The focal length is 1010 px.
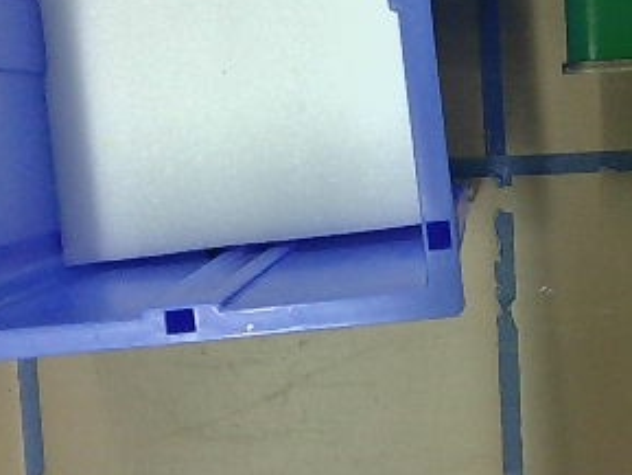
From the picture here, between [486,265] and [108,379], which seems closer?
[486,265]

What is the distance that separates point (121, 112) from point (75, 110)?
2.1cm

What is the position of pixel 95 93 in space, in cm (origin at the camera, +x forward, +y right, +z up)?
(46.9, -9.7, 6.5)

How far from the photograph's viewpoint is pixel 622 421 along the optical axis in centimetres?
48.8

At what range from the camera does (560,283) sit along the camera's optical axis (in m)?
0.483

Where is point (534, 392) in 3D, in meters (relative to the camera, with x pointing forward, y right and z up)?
(0.494, 0.107, -0.077)

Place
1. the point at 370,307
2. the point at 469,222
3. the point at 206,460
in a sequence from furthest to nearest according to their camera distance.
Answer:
1. the point at 206,460
2. the point at 469,222
3. the point at 370,307

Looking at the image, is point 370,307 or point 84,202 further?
point 84,202

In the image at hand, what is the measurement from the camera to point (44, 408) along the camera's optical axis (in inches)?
21.32

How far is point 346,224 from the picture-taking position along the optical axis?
45.6 cm

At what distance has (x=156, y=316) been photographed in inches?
14.72

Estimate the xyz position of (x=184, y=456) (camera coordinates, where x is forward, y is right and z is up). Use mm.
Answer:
(532, -64, -109)

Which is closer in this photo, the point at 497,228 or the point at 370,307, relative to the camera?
the point at 370,307

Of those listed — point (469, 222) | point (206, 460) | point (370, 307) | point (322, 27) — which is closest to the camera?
point (370, 307)

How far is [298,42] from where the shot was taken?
450 mm

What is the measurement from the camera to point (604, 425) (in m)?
0.490

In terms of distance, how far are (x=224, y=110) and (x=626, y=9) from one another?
0.182 metres

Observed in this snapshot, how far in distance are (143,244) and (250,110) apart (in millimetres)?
78

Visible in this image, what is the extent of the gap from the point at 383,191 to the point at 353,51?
0.064 meters

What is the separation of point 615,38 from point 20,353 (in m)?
0.257

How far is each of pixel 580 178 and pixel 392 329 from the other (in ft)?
0.388

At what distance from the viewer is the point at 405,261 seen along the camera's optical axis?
1.358 feet

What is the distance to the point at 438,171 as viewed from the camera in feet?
1.159
